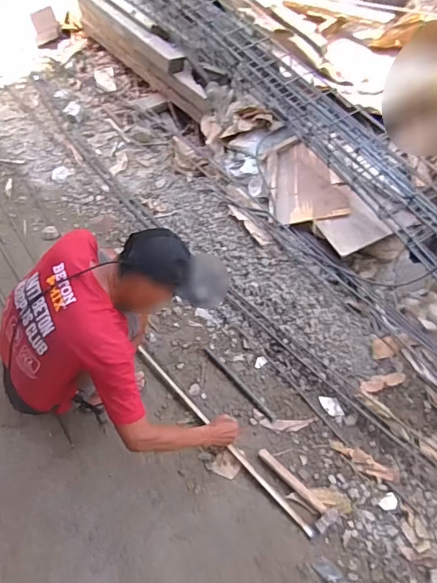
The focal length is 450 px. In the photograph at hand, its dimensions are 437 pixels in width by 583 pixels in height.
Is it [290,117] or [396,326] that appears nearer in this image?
[396,326]

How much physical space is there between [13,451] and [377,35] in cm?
242.8

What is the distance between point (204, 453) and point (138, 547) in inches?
14.41

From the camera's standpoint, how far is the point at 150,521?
1394 millimetres

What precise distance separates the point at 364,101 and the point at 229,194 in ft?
2.315

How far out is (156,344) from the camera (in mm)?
1820

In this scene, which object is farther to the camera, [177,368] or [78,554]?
[177,368]

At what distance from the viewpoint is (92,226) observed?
2.251 m

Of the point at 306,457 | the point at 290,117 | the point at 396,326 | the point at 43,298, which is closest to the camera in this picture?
the point at 43,298

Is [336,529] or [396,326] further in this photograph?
[396,326]

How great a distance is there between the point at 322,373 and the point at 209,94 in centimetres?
169.4

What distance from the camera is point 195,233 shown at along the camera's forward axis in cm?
210.7

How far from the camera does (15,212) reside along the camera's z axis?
2354 millimetres

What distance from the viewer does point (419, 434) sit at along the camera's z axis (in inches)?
60.29

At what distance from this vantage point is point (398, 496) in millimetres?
1472

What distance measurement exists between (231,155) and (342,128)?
572 mm

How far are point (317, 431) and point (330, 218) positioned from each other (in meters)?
0.836

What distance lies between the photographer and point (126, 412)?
1.215 metres

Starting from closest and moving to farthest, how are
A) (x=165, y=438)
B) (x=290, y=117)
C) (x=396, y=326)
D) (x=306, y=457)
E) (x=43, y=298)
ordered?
(x=43, y=298) < (x=165, y=438) < (x=306, y=457) < (x=396, y=326) < (x=290, y=117)

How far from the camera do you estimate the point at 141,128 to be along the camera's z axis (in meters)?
2.765

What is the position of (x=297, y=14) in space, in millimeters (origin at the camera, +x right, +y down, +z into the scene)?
(402, -1428, 2450)

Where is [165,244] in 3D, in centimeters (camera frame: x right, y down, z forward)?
(-14.2, -12.2, 118.8)

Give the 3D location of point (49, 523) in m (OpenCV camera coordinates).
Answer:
(-0.535, 0.736, 1.359)
